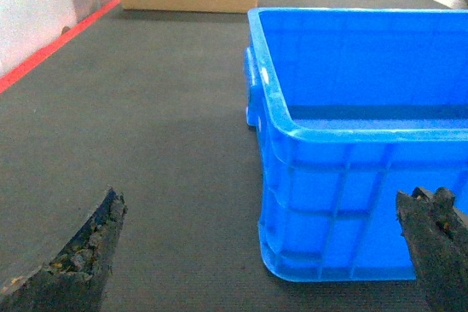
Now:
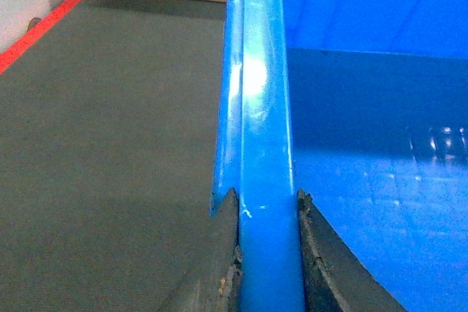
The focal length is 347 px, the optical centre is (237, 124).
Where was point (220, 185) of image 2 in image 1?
moved
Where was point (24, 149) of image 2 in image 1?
[79, 94]
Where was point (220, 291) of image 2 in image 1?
on the gripper
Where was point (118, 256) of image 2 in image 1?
[168, 139]
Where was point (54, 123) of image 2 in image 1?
[99, 80]
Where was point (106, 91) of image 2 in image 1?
[136, 63]
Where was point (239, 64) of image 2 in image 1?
moved
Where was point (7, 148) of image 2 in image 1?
[65, 94]
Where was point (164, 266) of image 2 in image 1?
[205, 142]
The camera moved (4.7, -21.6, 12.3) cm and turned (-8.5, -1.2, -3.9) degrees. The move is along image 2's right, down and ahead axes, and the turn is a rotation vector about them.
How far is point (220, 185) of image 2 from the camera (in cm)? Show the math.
Same point in image 1: it moved, so can't triangulate
Depth by eye ≈ 9.5 cm
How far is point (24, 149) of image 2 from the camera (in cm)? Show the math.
Same point in image 1: (79, 94)
Lens distortion: small
Corrected for the turn = (79, 94) rotated by (8.5, 1.2, 3.9) degrees = (88, 31)
Disparity in y = 31 − 149 = -118 px
Pixels from centre = 31 − 124 = -93 px
Depth = (focal length × move down − pixels from centre × move ahead) ÷ disparity = (347 × (-21.6) − (-93) × 12.3) ÷ (-118) = (-7495.2 − (-1143.9)) ÷ (-118) = -6351.3 ÷ (-118) = 53.8 cm
